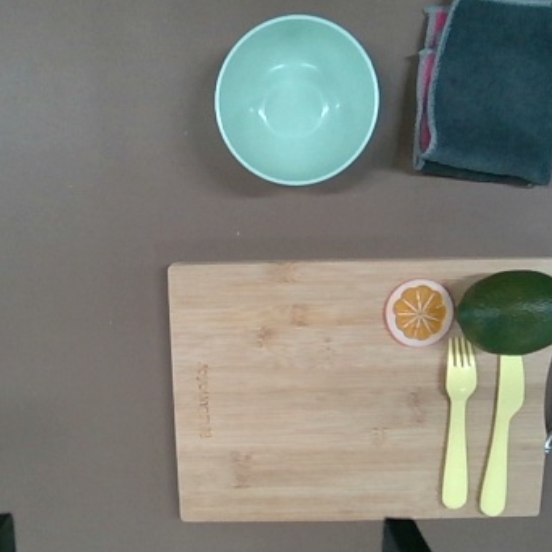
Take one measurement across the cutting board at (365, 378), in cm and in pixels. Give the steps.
Actual span ≈ 23.9 cm
Opposite edges: (364, 260), (368, 520)
Apparent span = √((368 − 364)² + (520 − 260)²) = 260 px
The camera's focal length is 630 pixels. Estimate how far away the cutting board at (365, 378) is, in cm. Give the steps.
Distance from the camera = focal length × actual span / apparent span = 630 × 23.9 / 260 = 57.9 cm
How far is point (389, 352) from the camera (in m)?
0.535
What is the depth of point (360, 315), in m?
0.529
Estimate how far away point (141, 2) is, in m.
0.495
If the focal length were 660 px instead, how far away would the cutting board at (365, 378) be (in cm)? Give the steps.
Distance from the camera = focal length × actual span / apparent span = 660 × 23.9 / 260 = 60.7 cm
